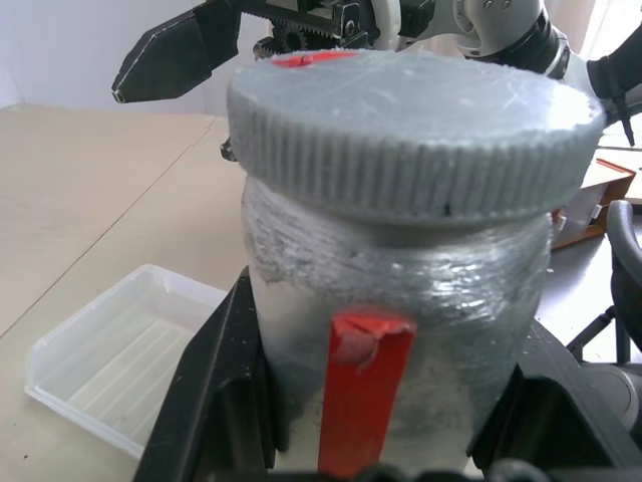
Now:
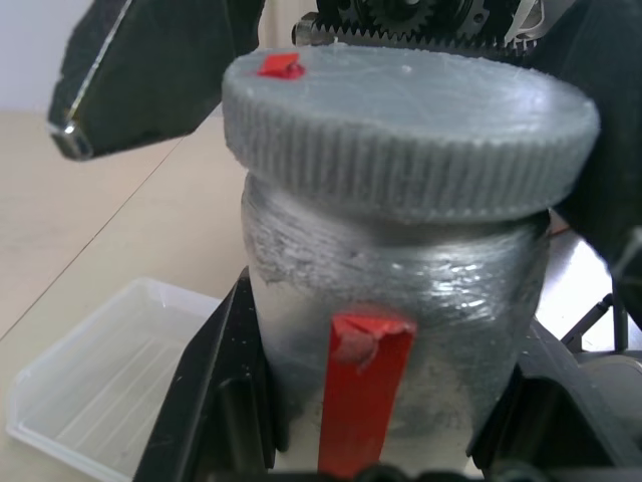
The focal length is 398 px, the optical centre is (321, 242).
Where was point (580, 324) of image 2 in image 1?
[582, 335]
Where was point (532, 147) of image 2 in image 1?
moved
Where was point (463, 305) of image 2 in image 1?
moved
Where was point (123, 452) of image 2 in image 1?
[124, 416]
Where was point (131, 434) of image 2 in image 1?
[132, 401]
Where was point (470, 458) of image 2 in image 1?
on the gripper
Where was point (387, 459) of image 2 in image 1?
on the gripper
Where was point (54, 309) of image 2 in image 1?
[70, 290]
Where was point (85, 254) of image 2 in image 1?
[101, 242]
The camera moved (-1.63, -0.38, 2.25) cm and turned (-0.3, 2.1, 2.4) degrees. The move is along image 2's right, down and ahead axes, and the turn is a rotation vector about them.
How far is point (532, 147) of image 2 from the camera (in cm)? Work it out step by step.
Match in image 1: it moved, so can't triangulate
Depth by eye: about 4.7 cm
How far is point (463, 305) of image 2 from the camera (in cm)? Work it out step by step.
Match in image 1: it moved, so can't triangulate
Depth by eye: about 5.3 cm
